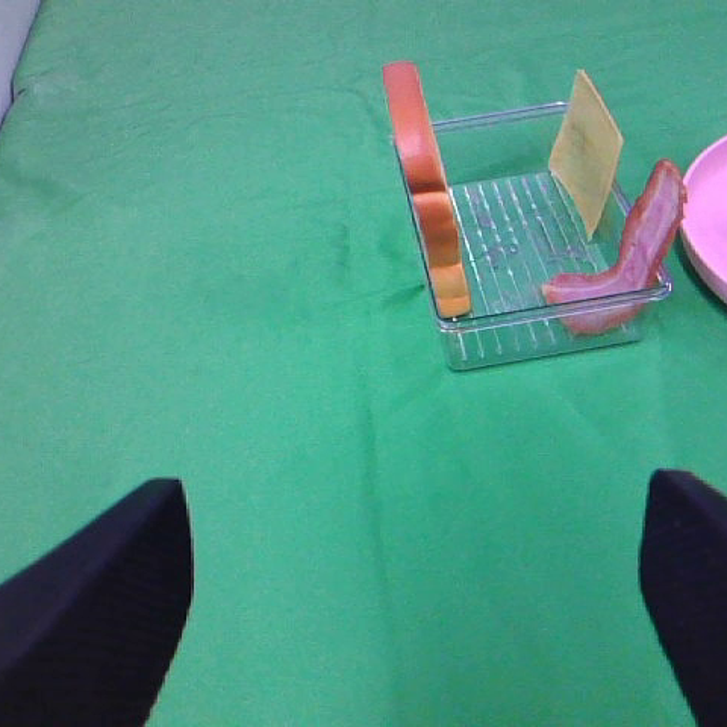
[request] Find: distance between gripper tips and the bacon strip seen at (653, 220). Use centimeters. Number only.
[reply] 35
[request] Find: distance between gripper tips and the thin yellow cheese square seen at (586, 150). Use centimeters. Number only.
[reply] 43
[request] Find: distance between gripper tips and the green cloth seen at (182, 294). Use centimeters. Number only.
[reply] 42
